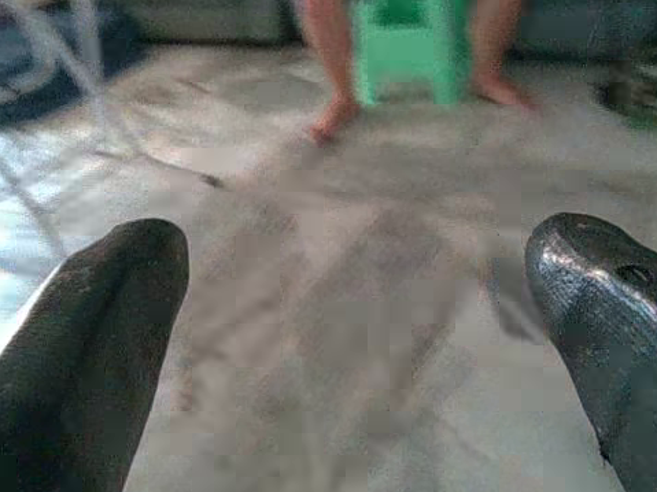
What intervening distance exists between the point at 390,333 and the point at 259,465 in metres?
0.328

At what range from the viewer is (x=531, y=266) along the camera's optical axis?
9.9cm

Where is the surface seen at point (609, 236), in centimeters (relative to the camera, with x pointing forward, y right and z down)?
(9.4, 4.8, -0.2)

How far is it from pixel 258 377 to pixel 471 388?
376 millimetres

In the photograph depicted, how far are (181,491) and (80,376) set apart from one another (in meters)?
0.929

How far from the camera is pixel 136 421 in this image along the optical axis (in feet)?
0.266

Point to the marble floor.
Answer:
[338, 296]

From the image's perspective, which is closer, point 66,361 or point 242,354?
point 66,361

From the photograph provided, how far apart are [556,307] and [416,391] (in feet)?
2.954

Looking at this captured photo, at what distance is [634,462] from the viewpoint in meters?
0.070

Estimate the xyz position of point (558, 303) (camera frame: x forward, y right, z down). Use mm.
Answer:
(86, 36, 9)

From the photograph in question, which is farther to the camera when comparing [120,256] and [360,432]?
[360,432]

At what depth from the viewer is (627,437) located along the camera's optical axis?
71mm

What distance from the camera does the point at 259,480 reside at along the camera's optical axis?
88.3cm

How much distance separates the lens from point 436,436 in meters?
0.887

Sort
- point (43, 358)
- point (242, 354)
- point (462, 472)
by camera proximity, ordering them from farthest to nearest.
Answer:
point (242, 354) > point (462, 472) > point (43, 358)

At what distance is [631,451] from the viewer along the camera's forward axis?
0.070 m

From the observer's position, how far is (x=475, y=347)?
0.993 metres
